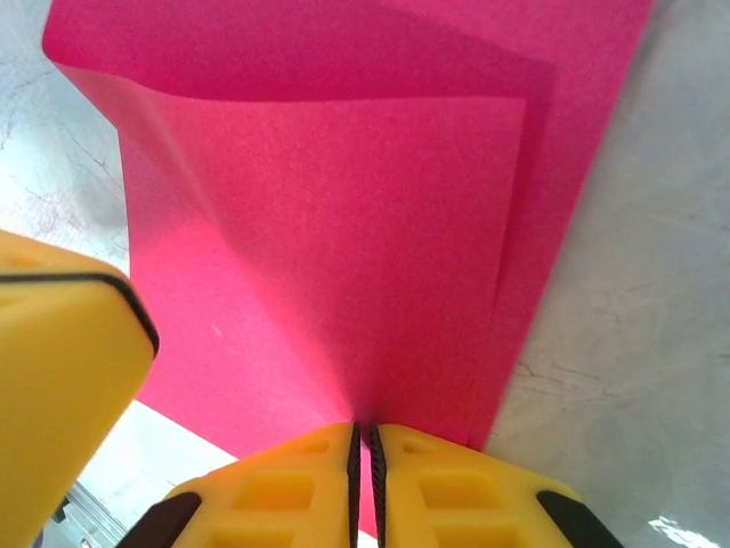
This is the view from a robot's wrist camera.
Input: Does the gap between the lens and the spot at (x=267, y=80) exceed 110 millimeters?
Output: no
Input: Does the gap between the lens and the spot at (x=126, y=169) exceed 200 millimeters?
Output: no
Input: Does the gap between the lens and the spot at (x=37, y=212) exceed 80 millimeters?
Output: yes
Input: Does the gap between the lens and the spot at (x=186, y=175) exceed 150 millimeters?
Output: no
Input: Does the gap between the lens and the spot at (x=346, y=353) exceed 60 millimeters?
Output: yes
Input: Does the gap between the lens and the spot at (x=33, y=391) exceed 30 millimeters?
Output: yes
